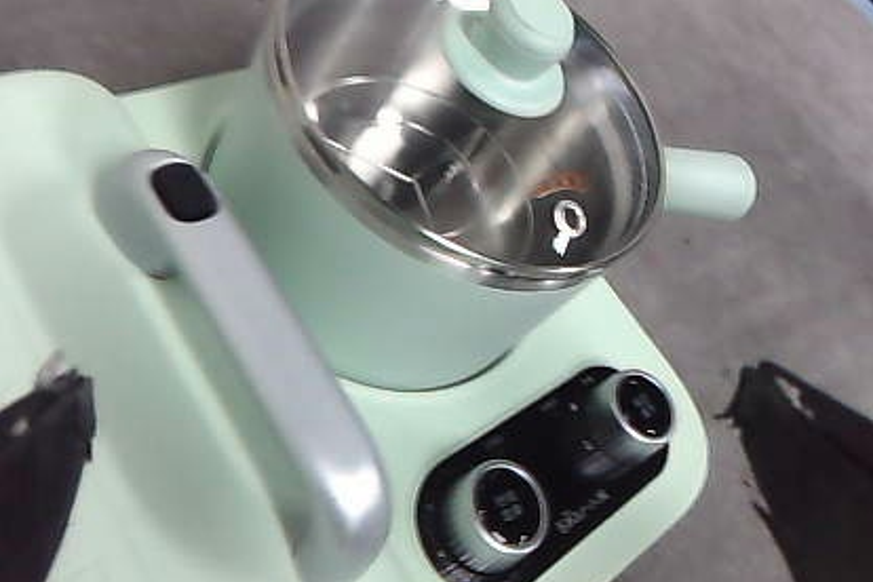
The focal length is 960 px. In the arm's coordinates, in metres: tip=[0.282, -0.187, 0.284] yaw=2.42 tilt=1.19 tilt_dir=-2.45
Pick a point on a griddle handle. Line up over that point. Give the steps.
Griddle handle: at (245, 359)
Going straight down, the gripper lands: below the picture
Gap right in the picture: about -0.001 m
Gap up in the picture: about 0.089 m
Picture right, in the arm's axes = (cos(yaw), sin(yaw)) = (cos(2.42), sin(2.42)) = (-0.751, 0.661)
Picture up, in the arm's axes = (-sin(yaw), cos(yaw)) = (-0.661, -0.751)
Move = gap right * picture right + gap up * picture up = -0.001 * (-0.751, 0.661) + 0.089 * (-0.661, -0.751) = (-0.058, -0.067) m
Target = tip + move = (0.282, -0.187) + (-0.058, -0.067) = (0.224, -0.254) m
Length of the move = sqrt((-0.058)^2 + (-0.067)^2) = 0.089 m
Already lined up (within 0.02 m)? 0.089 >= 0.02, so no
